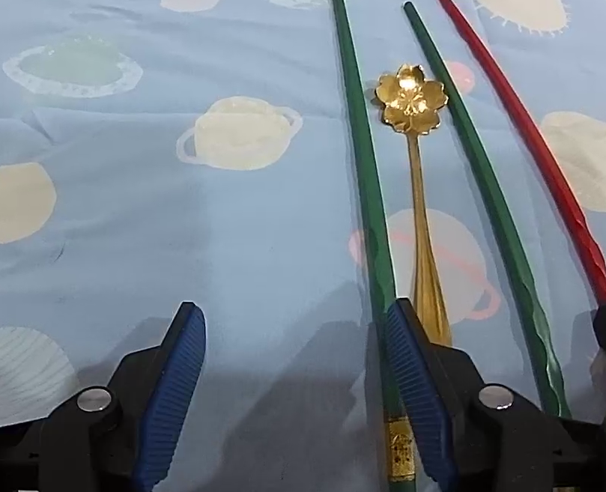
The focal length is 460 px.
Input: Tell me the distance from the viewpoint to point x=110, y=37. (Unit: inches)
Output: ~7.1 in.
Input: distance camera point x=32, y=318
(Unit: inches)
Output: ~5.2 in.
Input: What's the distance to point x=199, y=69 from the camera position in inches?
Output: ~6.9 in.
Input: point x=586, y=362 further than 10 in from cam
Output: No.
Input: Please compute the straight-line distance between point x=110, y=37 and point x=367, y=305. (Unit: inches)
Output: ~6.3 in.
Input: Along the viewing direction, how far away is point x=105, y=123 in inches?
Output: ~6.4 in.
